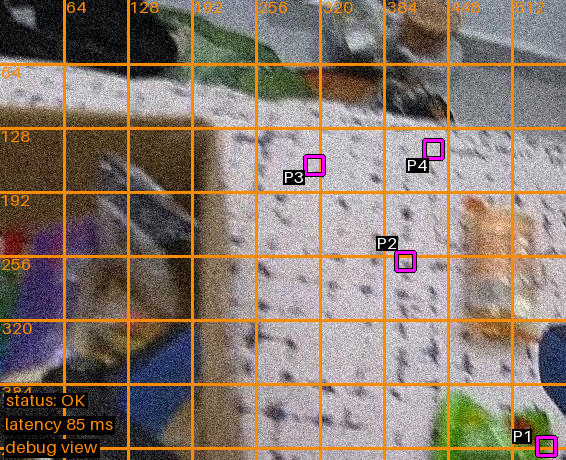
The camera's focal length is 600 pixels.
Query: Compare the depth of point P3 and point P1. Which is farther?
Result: point P3
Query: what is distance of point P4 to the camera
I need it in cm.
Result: 41.7 cm
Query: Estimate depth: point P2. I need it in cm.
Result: 35.4 cm
